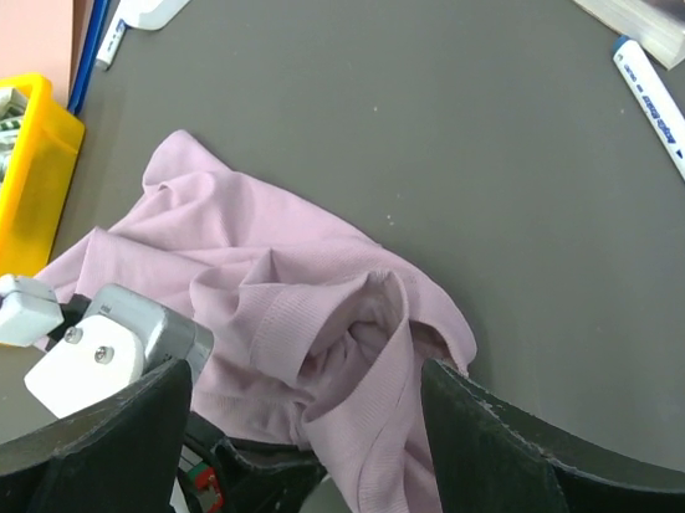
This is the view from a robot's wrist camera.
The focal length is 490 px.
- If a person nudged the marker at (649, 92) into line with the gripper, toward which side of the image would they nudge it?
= left
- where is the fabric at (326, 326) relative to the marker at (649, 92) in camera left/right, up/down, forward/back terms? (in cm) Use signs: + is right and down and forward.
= (-17.4, 12.5, -1.5)
